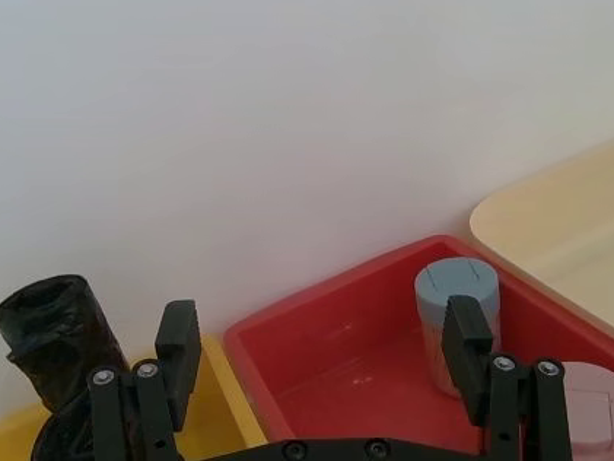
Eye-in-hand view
Camera-to-spot at [374, 417] range? [inches] Number only.
14.8

Which one's nearer, the spot at [439, 161] or the spot at [535, 396]?
spot at [535, 396]

What's the spatial distance between the spot at [336, 28] and the spot at [439, 161]? [inches] Number only.
5.0

State how much farther from the camera the spot at [417, 409] is than the spot at [505, 423]. [inches] Number only.
9.6

If I'm looking through this camera, how far away is the spot at [219, 247]? [inches] Number only.
14.6

